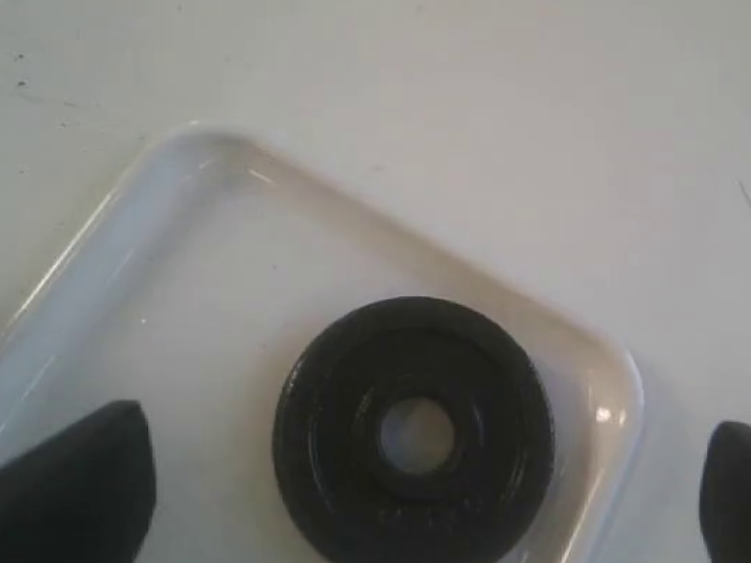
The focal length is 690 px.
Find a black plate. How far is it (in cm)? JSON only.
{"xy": [412, 439], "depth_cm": 23.3}
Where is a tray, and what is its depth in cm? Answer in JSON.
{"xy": [209, 277], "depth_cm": 24.9}
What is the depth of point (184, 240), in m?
0.252
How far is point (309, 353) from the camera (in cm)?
22.8
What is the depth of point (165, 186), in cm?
25.5
